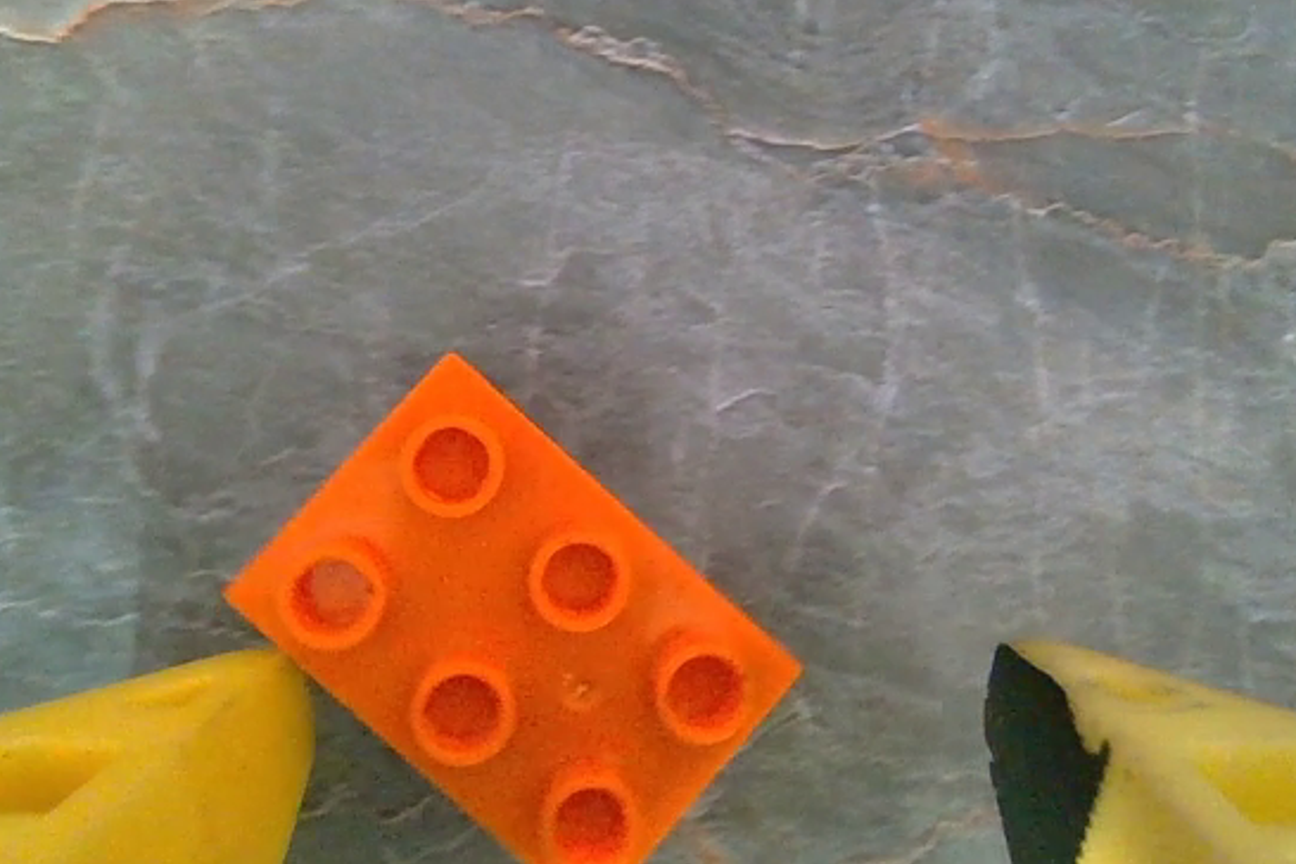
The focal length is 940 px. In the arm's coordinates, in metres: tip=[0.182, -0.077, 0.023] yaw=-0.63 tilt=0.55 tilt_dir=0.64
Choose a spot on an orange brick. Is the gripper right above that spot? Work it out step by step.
Orange brick: at (516, 637)
Going straight down, the gripper lands at: (638, 694)
Gap right in the picture ~ -0.013 m
Gap up in the picture ~ 0.008 m
Picture right, in the arm's axes = (cos(yaw), sin(yaw)) = (cos(-0.63), sin(-0.63)) = (0.808, -0.589)
Picture up, in the arm's axes = (-sin(yaw), cos(yaw)) = (0.589, 0.808)
Move = gap right * picture right + gap up * picture up = -0.013 * (0.808, -0.589) + 0.008 * (0.589, 0.808) = (-0.006, 0.014) m
Goal = tip + move = (0.182, -0.077) + (-0.006, 0.014) = (0.176, -0.063) m
Length of the move = sqrt((-0.006)**2 + 0.014**2) = 0.015 m
Lined up (within 0.02 m)? 0.015 < 0.02, so yes
